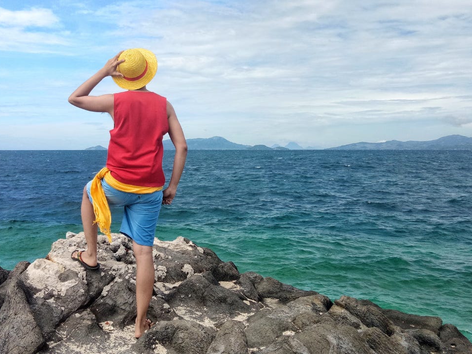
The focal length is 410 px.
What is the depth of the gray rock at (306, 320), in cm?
464.5
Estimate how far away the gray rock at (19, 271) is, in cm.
585.5
